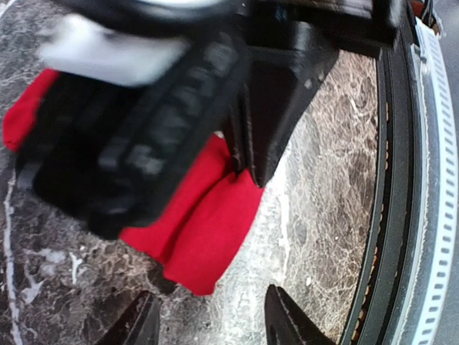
Q1. Forward distance along the approach axis, fingertips to the bright red fabric sock located at 195,238 in cm?
A1. 3.7 centimetres

Q2. How far left or right of the fingertips is the bright red fabric sock located at 195,238 in cm?
A2. Left: 0.7 centimetres

